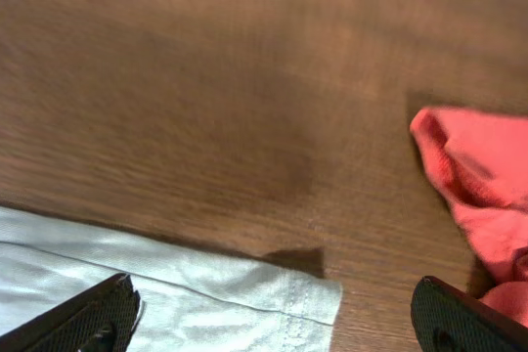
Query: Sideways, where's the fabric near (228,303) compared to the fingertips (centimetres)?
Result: For the fingers to line up with the fabric near (228,303), the hand should shift 2.0 centimetres left.
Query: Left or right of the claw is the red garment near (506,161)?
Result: To reach the red garment near (506,161), the hand has to go right.
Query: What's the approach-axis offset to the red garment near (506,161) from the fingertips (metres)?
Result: The axial distance from the jaws to the red garment near (506,161) is 0.091 metres.
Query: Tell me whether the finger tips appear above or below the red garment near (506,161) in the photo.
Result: In the photo, the finger tips are below the red garment near (506,161).
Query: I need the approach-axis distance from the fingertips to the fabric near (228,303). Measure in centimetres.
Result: Looking down the gripper's axis, the fingertips are behind the fabric near (228,303) by 3.0 centimetres.
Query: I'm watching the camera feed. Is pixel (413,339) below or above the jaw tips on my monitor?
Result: Pixel (413,339) appears below the jaw tips in the image.
